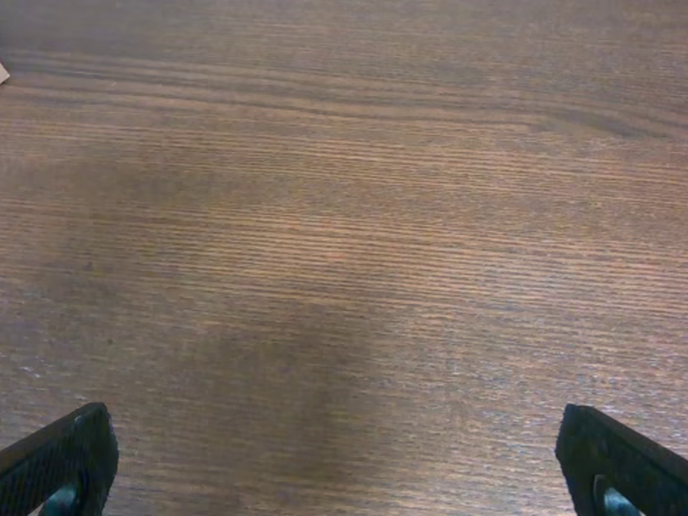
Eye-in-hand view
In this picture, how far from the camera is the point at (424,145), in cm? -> Close to 23.2cm.
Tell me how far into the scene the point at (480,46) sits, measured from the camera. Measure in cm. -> The point at (480,46) sits about 26.5cm away.
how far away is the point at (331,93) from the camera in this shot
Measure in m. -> About 0.248m from the camera.
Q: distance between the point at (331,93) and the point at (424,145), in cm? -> Just about 5.9cm.
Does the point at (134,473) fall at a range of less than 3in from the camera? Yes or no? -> No.
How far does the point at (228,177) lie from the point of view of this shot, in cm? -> 22.3cm.
